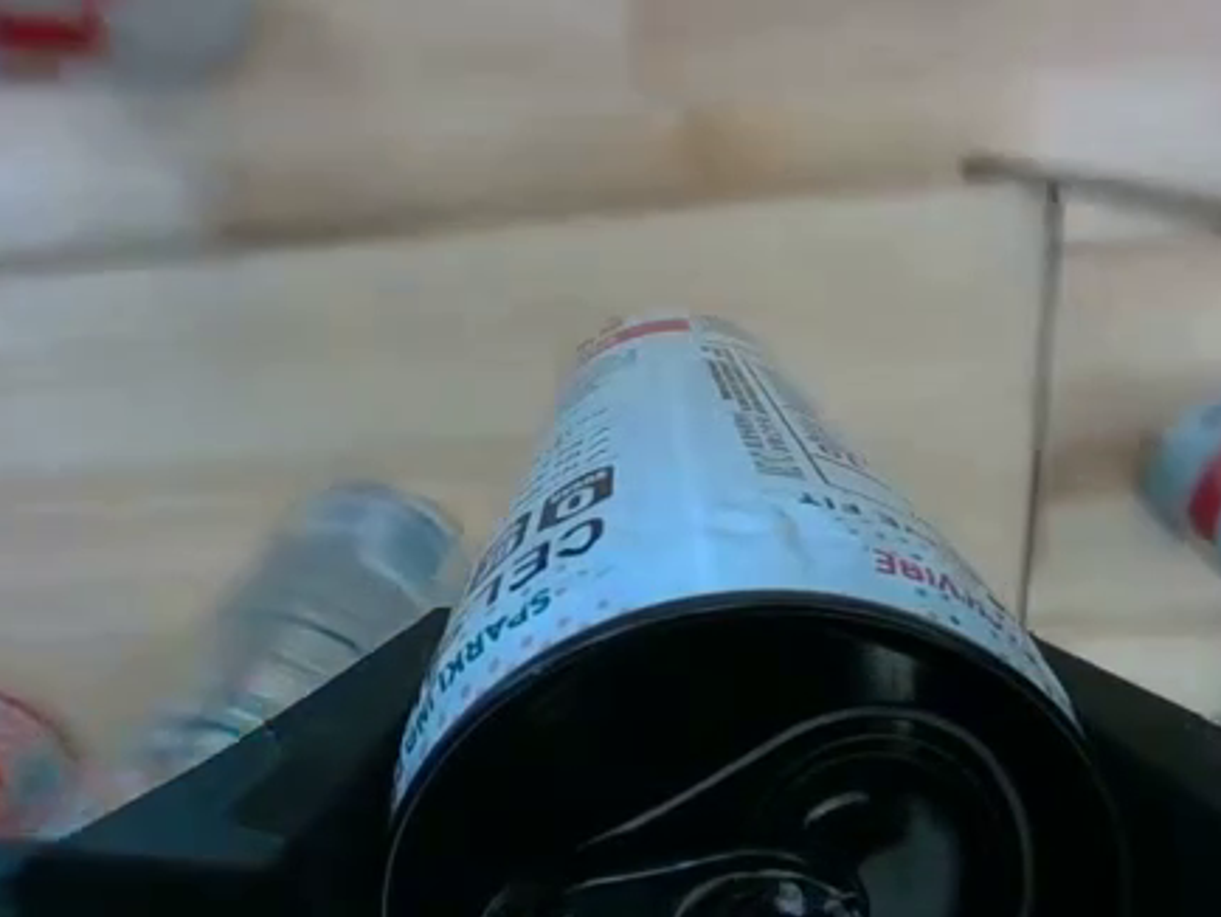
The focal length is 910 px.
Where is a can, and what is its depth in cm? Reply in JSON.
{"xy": [752, 805], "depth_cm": 7.0}
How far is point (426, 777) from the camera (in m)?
0.07
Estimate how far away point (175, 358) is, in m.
0.25
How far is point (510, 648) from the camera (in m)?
0.07
